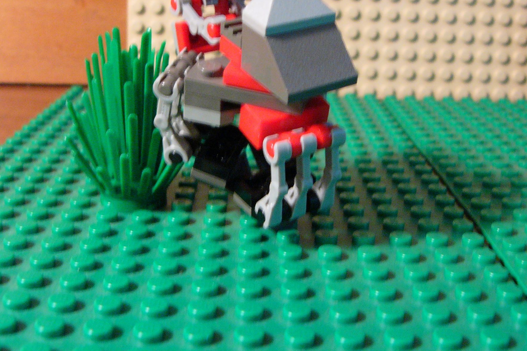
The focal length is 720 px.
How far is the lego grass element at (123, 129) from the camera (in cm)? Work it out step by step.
Edges: (113, 29), (133, 209)
Real size ≈ 4.2 cm
Apparent size = √((133 − 113)² + (209 − 29)²) = 181 px
Depth = focal length × real size / apparent size = 720 × 4.2 / 181 = 16.7 cm
